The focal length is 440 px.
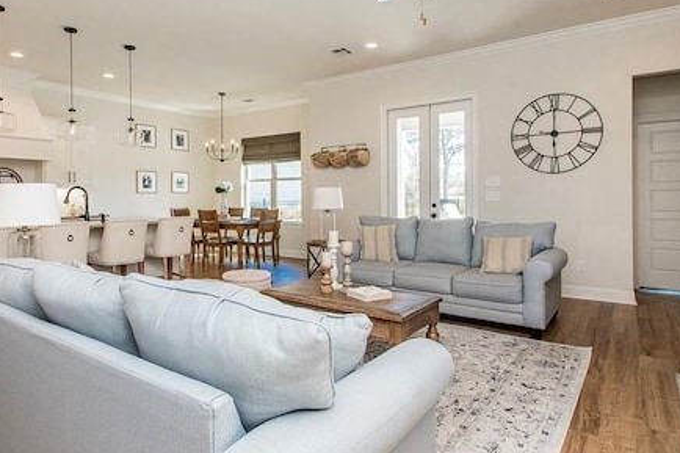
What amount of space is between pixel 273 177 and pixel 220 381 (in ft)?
24.6

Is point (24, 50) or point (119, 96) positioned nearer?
point (24, 50)

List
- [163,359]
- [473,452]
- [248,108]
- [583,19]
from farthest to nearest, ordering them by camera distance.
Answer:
[248,108], [583,19], [473,452], [163,359]

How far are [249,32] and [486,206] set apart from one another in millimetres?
3343

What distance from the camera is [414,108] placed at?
5902 mm

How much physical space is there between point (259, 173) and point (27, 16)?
4969mm

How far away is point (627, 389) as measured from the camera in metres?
2.79

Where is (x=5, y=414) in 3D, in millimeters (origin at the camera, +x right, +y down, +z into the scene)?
(-1252, 701, 1569)

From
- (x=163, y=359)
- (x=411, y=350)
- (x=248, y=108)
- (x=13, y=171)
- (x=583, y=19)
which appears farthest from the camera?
(x=248, y=108)

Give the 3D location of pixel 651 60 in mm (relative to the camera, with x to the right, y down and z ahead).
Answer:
(3029, -1645, 4622)

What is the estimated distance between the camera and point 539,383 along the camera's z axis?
2825 mm

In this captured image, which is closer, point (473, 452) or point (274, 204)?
point (473, 452)

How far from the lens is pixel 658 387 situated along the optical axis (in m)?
2.82

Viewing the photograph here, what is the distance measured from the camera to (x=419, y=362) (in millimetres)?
1392

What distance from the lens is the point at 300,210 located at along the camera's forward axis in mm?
8115

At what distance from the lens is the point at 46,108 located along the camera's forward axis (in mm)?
6197

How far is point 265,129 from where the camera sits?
8.30 m

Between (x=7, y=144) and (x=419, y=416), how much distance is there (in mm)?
6211

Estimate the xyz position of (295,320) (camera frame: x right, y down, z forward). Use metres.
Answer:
(-0.11, 0.22, 1.03)

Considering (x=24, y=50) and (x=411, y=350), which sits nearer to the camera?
(x=411, y=350)

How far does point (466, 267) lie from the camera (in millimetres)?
4354

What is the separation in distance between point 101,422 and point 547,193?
4996mm

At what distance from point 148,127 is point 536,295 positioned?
682 cm
